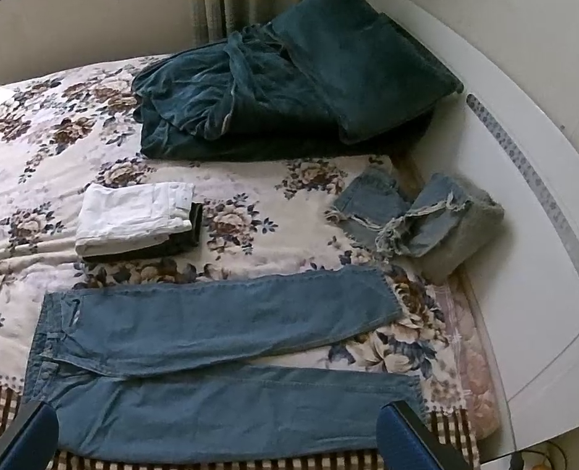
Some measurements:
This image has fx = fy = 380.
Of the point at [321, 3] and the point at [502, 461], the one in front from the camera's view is the point at [502, 461].
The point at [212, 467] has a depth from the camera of 57.6 cm.
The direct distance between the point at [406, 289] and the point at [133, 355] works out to 64.3 cm.
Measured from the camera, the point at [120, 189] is 91.9 cm away.
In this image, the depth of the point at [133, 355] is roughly 68.2 cm.
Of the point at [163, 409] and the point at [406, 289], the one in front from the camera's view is the point at [163, 409].
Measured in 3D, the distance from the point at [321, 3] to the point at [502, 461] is 145.9 cm.
